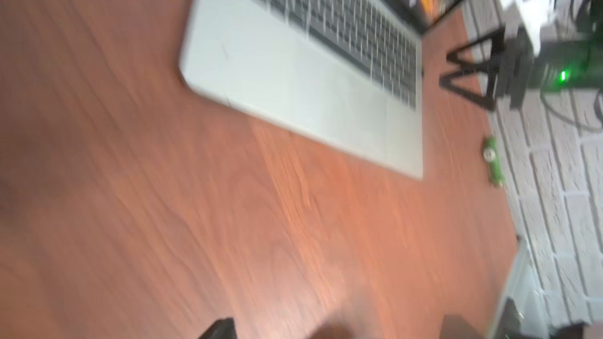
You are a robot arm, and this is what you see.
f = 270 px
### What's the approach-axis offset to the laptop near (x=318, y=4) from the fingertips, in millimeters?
About 255 mm.

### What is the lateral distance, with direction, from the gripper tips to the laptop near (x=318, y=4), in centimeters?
2.2 cm left, approximately.

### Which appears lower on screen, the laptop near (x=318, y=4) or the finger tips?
The finger tips are lower in the image.

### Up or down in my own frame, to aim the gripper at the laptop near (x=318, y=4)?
Move the gripper up.

